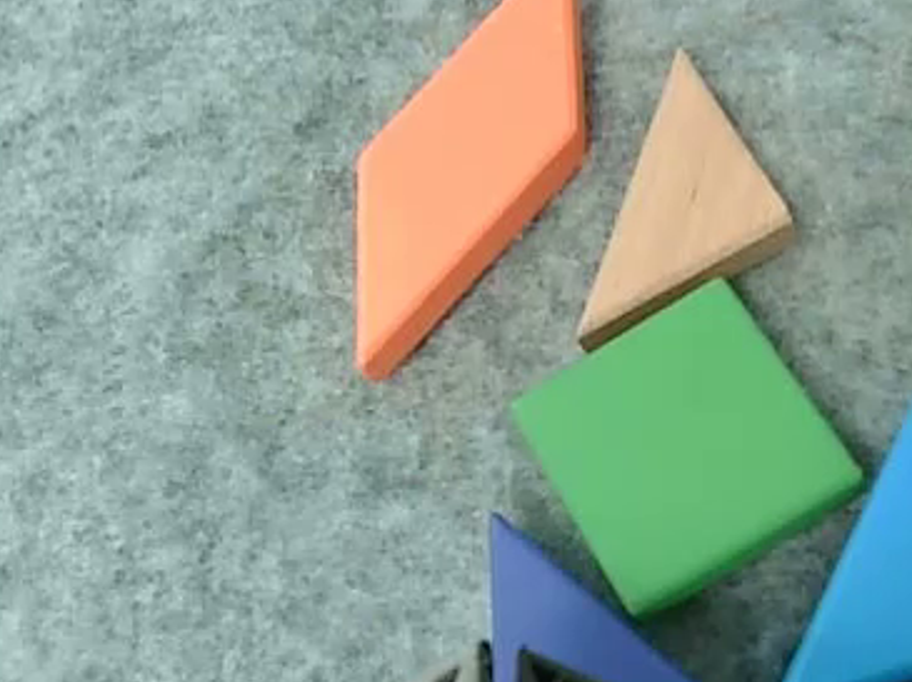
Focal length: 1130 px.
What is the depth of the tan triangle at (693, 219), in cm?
16.5
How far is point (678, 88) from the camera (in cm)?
16.9
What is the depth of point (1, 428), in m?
0.17
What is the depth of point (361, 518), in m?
0.17
